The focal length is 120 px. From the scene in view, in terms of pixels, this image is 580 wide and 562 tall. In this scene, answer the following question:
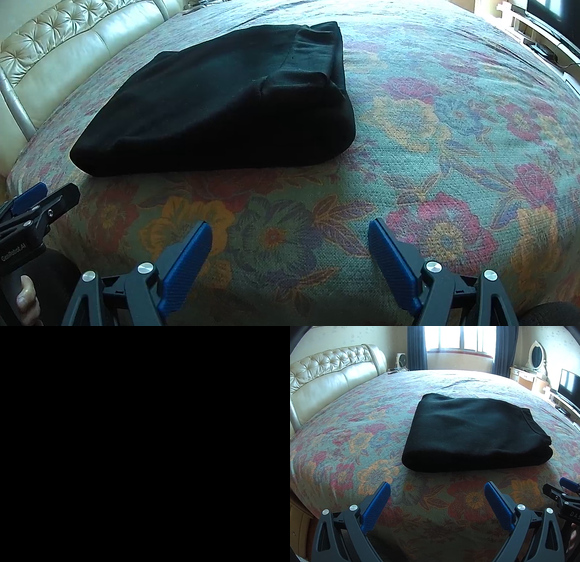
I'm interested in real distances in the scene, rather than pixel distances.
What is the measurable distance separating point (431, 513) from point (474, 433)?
0.132 m

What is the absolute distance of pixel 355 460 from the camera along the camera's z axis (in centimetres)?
18.5

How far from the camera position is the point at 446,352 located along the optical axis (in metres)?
2.484

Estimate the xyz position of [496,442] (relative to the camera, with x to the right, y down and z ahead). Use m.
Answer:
(0.094, -0.002, 0.161)

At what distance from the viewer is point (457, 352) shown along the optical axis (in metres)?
2.421

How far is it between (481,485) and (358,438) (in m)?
0.274

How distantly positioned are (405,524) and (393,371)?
6.648 feet

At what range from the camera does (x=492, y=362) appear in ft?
7.852

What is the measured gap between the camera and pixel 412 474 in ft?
0.534

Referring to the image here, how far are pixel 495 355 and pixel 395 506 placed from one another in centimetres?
358.1

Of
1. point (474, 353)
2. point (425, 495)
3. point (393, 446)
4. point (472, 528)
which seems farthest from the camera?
point (474, 353)

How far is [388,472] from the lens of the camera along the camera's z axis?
166mm

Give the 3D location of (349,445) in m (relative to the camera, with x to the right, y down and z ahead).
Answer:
(-0.202, 0.002, 0.222)

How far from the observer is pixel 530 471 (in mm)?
157

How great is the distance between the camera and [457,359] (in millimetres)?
2550

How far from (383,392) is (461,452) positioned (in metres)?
0.616

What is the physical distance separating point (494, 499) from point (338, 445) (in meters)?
0.335

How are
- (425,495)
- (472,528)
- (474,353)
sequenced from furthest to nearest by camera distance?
(474,353)
(425,495)
(472,528)

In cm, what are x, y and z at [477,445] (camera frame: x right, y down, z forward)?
(6.0, 0.3, 15.8)

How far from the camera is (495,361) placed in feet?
7.361

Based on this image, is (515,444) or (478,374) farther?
(478,374)

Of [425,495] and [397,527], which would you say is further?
[425,495]
